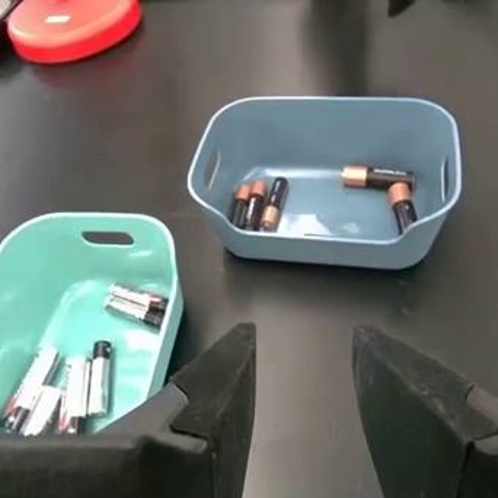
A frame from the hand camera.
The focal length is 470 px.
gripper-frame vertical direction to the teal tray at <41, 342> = Down.
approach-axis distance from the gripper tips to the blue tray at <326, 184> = 247 mm.
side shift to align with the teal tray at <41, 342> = Left by 147 mm.
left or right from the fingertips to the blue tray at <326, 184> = Right.
